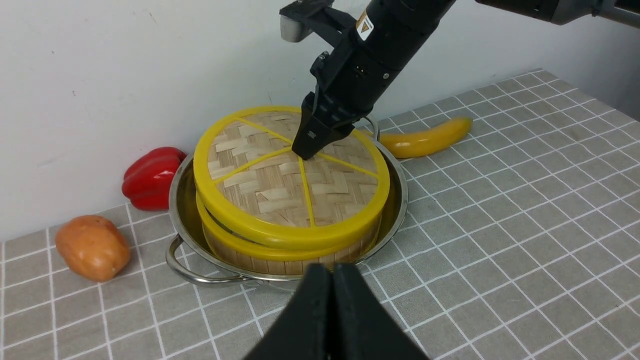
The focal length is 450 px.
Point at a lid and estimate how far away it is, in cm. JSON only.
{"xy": [296, 204], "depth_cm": 45.7}
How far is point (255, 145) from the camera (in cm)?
50.9
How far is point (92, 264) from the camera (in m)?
0.47
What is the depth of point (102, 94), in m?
0.50
